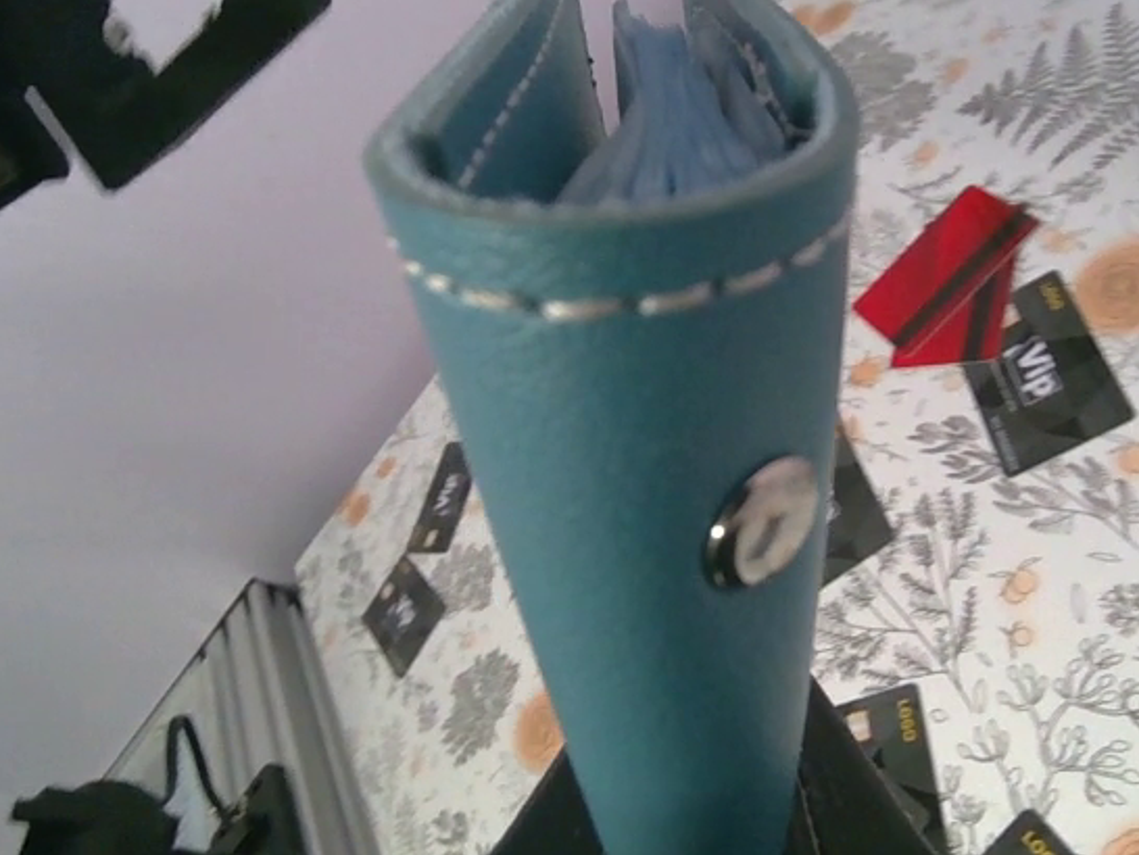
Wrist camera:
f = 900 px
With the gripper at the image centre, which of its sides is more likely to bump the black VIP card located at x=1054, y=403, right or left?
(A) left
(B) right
(B)
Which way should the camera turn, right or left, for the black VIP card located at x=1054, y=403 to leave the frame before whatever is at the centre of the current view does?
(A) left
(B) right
(A)
